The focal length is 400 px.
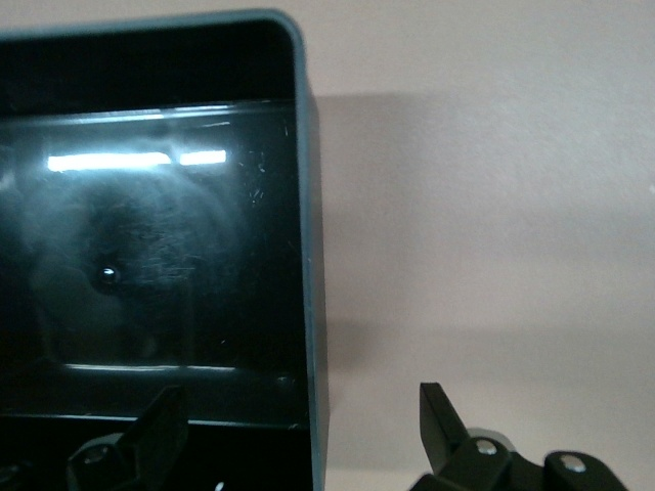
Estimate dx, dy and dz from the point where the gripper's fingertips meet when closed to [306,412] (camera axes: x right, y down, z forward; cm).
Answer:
(-0.5, 5.3, 10.5)

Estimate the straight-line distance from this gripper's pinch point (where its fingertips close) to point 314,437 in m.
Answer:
0.02

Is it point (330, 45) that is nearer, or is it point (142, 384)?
point (330, 45)

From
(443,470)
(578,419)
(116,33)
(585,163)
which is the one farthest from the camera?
(578,419)

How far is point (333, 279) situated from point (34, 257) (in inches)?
8.36

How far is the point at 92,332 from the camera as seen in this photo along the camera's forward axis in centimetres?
28.1

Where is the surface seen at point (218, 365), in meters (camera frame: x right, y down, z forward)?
(-0.077, 0.082, 0.273)

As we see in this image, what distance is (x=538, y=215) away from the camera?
238 mm

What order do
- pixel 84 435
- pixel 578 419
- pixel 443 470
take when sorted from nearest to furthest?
pixel 443 470, pixel 578 419, pixel 84 435

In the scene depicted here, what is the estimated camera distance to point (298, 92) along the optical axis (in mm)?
150

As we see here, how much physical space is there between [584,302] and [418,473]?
0.516ft

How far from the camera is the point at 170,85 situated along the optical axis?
0.21m

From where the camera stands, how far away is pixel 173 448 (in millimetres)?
136

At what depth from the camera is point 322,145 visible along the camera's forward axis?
24.7 cm

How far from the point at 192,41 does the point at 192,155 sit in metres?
0.10

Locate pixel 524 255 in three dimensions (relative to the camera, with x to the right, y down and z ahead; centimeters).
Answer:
(12.0, 0.5, 24.2)

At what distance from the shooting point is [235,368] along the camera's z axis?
27.2cm

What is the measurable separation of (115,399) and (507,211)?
29.9 centimetres

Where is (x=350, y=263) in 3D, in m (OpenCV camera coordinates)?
(0.013, 0.010, 0.256)

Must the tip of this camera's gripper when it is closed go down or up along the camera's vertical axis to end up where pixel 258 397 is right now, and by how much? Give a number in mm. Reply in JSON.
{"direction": "down", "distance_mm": 44}

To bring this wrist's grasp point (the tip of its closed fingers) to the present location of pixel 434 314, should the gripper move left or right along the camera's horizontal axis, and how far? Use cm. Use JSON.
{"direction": "right", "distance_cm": 7.8}

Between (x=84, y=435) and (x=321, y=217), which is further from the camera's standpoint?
(x=84, y=435)

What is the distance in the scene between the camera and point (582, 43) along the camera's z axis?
22.3cm

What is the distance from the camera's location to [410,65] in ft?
0.77

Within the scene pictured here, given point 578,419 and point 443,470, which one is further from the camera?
point 578,419

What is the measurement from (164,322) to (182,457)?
88 millimetres

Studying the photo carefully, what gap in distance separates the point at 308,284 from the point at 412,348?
0.411 ft
